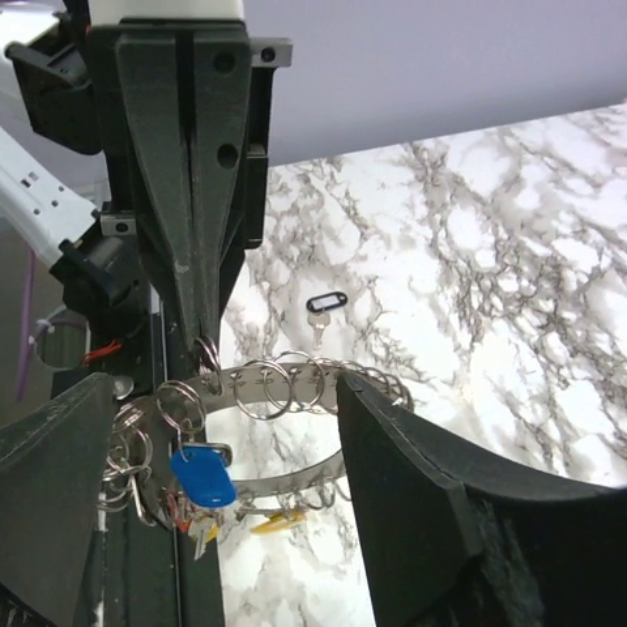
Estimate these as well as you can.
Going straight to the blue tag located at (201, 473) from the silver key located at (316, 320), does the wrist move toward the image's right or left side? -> Left.
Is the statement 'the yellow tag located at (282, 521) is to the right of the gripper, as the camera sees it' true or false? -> True.
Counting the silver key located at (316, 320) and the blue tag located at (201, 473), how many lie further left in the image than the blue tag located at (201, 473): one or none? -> None.
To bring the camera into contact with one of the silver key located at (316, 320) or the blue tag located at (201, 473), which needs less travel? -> The blue tag.
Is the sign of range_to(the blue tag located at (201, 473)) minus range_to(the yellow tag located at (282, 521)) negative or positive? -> Negative.
